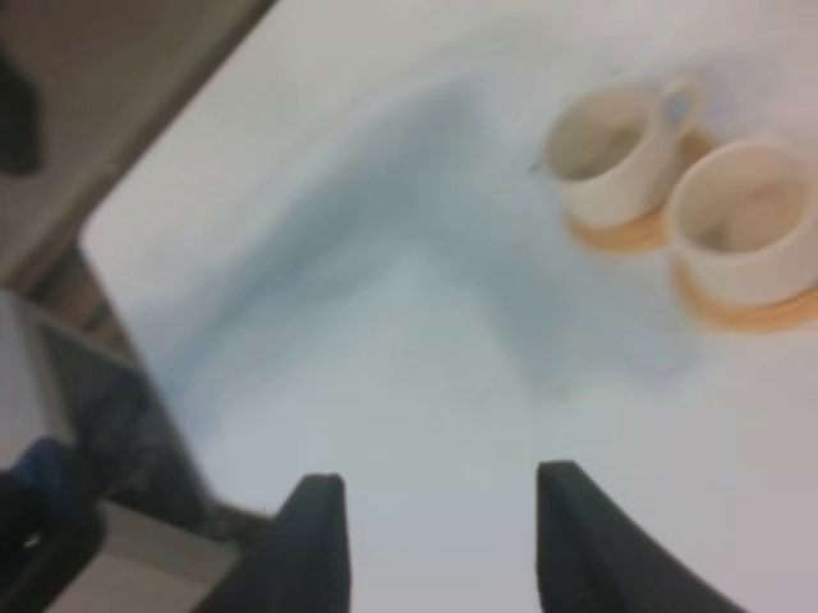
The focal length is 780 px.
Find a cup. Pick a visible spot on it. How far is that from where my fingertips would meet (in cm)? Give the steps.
Where the fingertips would meet: at (427, 501), depth ~ 12.0 cm
Cup: at (611, 147), depth ~ 40.2 cm
Ahead = object depth - fingertip depth = 40.2 - 12.0 = 28.2 cm
Right of the fingertips ~ 10.0 cm
Down from the fingertips ~ -11.2 cm
Distance = sqrt(ahead**2 + right**2 + down**2) = sqrt(28.2**2 + 10.0**2 + (-11.2)**2) = 31.9 cm
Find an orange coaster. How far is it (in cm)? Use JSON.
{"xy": [643, 235], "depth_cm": 39.2}
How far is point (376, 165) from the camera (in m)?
0.561
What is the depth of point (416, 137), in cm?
55.2
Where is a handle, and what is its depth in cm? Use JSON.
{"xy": [688, 86], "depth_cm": 39.5}
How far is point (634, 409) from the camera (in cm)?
34.6
